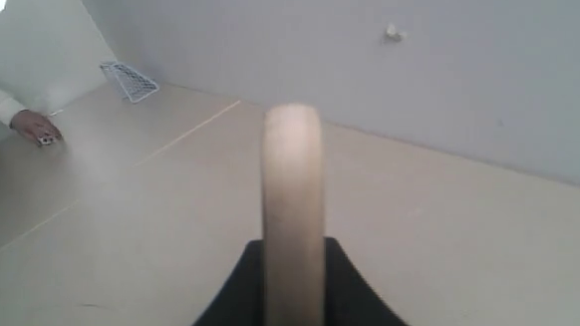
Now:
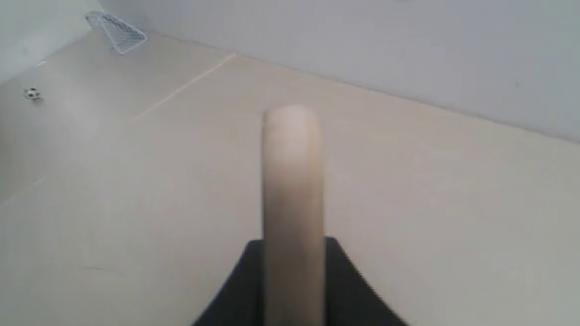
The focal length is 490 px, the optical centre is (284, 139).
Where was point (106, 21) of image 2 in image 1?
[119, 71]
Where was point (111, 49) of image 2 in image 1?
[123, 98]
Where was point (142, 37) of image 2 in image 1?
[154, 87]
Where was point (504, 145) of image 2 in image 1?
[488, 183]
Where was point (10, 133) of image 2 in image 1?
[20, 177]
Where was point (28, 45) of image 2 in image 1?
[45, 94]
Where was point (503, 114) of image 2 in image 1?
[487, 154]
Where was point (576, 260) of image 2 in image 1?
[552, 294]
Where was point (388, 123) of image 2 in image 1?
[378, 163]
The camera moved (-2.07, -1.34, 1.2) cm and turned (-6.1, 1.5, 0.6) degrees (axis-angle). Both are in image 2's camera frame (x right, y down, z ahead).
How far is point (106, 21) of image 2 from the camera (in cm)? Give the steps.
Same point in image 1: (119, 71)
Lens distortion: small
Corrected for the turn = (119, 71) rotated by (6.1, -1.5, -0.6) degrees = (100, 18)
Shift in x = 100 - 106 = -6 px, too small to triangulate
Estimated depth ≈ 140.8 cm
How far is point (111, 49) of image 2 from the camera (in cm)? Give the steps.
Same point in image 1: (123, 98)
Lens distortion: small
Corrected for the turn = (123, 98) rotated by (6.1, -1.5, -0.6) degrees = (105, 46)
Shift in x = 105 - 111 = -6 px, too small to triangulate
Estimated depth ≈ 149.4 cm
